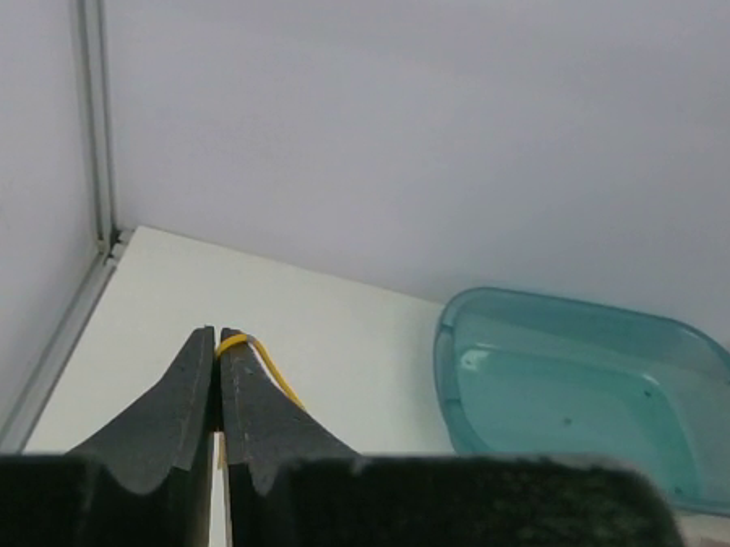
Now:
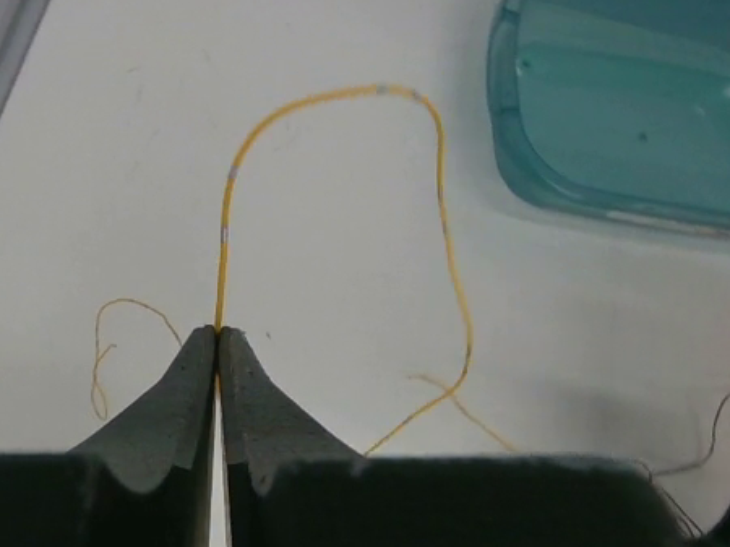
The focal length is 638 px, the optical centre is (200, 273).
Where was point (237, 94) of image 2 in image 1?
hidden
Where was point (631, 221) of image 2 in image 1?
hidden
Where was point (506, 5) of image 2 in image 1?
[444, 320]
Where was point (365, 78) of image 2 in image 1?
[341, 371]
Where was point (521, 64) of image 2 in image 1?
[461, 361]
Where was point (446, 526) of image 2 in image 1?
on the gripper
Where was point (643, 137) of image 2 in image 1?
[566, 420]
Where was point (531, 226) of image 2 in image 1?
hidden
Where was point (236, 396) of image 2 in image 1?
on the gripper
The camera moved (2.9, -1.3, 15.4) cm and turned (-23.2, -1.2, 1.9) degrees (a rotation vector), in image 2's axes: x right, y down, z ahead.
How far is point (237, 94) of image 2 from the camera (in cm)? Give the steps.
In image 1: hidden, so can't triangulate
Depth ~ 63.0 cm
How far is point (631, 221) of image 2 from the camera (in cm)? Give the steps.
In image 1: hidden, so can't triangulate
Depth ~ 56.5 cm
